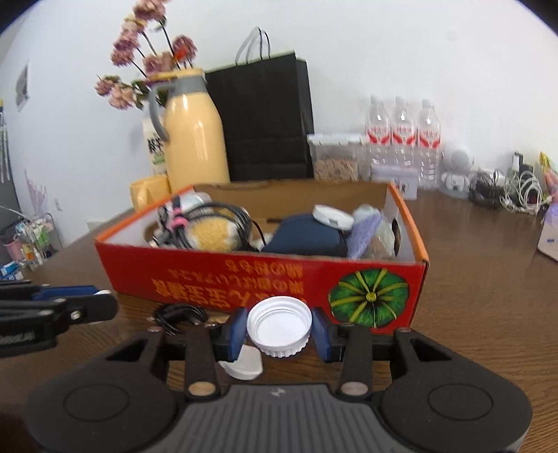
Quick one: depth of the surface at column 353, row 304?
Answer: roughly 0.185 m
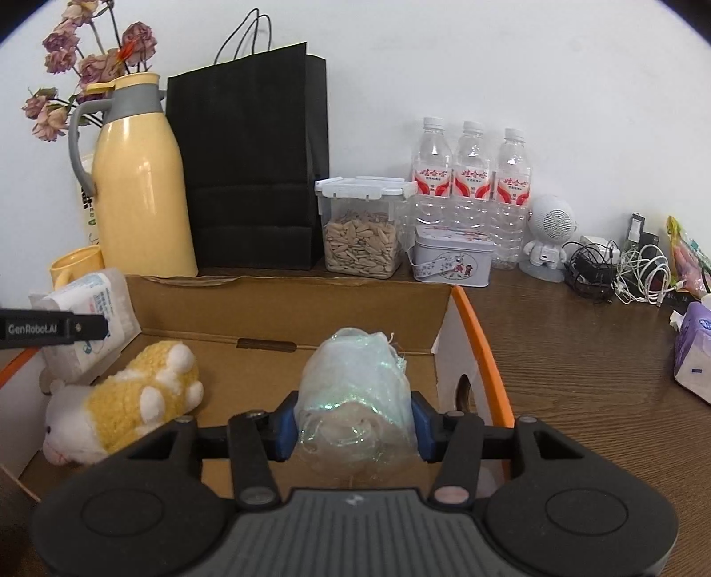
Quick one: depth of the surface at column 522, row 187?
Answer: roughly 0.422 m
